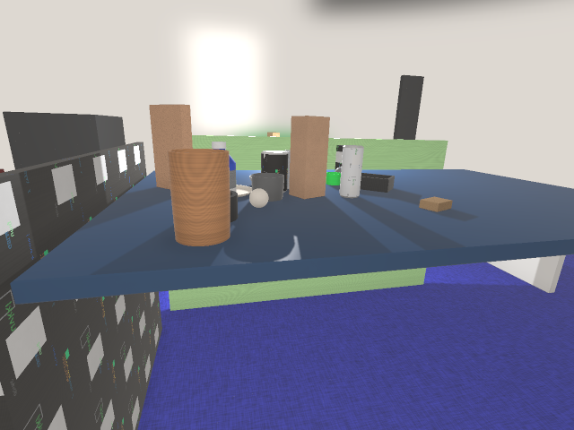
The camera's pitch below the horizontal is 16 deg.
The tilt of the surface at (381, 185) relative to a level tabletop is 90 deg.
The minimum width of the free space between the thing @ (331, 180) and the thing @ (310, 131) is 0.14 metres.
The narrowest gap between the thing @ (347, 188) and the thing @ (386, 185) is 0.09 metres.
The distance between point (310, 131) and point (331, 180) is 0.27 metres.
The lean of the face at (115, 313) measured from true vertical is 0 deg.
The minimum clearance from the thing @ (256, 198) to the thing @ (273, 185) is 0.04 metres.
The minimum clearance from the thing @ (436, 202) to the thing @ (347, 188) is 0.15 metres.
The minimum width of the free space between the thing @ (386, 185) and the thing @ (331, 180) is 0.03 metres.
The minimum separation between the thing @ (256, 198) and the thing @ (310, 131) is 0.12 metres.
